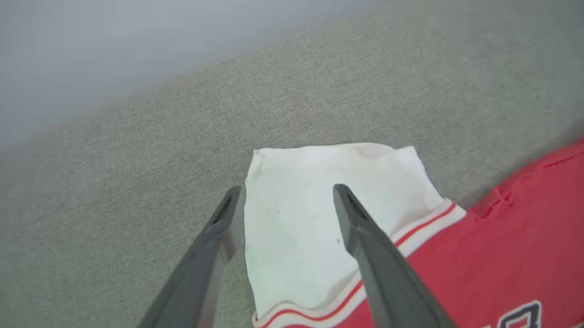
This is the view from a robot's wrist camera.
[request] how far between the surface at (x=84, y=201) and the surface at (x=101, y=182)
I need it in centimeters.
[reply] 2.2 cm
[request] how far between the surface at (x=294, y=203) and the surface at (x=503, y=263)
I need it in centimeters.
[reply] 16.8 cm
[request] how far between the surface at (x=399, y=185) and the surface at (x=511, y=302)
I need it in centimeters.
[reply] 12.0 cm
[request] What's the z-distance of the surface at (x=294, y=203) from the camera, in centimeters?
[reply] 17.9 cm
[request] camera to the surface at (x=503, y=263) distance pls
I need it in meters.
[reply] 0.165 m
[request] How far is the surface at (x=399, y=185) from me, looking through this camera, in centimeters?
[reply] 17.9 cm
